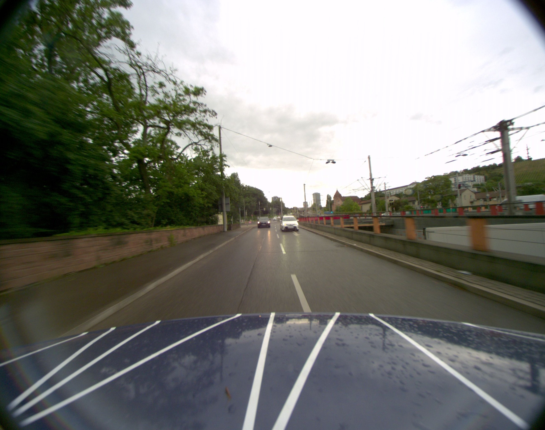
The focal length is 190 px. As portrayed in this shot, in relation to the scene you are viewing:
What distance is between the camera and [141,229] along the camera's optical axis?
9.95 m

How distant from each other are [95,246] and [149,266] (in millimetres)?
1692

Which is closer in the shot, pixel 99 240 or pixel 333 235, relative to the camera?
pixel 99 240

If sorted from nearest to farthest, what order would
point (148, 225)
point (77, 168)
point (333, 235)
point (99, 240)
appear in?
1. point (77, 168)
2. point (99, 240)
3. point (148, 225)
4. point (333, 235)

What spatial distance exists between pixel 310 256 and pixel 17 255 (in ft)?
31.2

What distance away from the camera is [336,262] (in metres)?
8.29

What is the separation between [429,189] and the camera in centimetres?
7729

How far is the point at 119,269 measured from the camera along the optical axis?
6534 millimetres

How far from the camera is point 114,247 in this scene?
22.5 ft

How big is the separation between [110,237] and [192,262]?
3.12 m

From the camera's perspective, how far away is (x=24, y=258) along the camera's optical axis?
14.2ft

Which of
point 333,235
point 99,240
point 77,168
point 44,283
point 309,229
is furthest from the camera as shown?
point 309,229

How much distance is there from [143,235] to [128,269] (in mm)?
2363

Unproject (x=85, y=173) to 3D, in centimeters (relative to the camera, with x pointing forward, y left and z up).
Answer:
(636, 625, 144)

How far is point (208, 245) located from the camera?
11069mm

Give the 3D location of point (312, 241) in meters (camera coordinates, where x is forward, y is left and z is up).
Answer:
(15.43, -3.11, -1.96)

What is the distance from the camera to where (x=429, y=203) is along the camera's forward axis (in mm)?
77029

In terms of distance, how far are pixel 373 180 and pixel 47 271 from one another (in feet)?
127

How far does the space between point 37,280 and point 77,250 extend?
117cm

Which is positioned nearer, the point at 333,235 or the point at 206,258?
the point at 206,258

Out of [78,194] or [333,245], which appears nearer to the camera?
[78,194]

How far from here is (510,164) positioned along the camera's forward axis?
47.3ft

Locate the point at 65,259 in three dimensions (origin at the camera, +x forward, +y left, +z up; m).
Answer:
(5.21, 5.66, -1.15)
